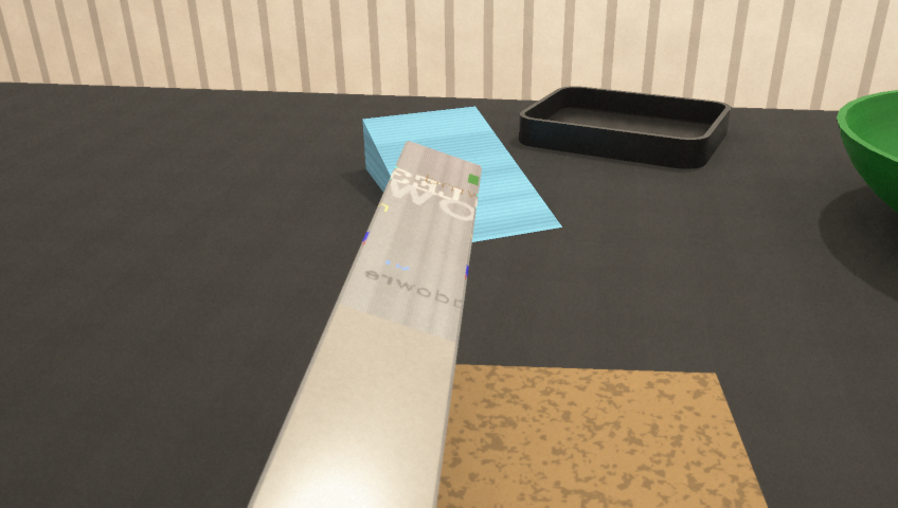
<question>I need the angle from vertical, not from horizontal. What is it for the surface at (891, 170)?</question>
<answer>22°.</answer>
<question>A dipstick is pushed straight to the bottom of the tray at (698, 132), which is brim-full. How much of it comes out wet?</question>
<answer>1.2cm.</answer>
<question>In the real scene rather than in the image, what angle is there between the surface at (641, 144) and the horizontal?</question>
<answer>90°.</answer>
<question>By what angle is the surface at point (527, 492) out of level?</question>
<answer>0°.</answer>
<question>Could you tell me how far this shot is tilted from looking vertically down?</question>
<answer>64°.</answer>
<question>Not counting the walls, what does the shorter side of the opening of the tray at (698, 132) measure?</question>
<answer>7.2cm.</answer>
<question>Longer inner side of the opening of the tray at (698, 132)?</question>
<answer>9.4cm.</answer>
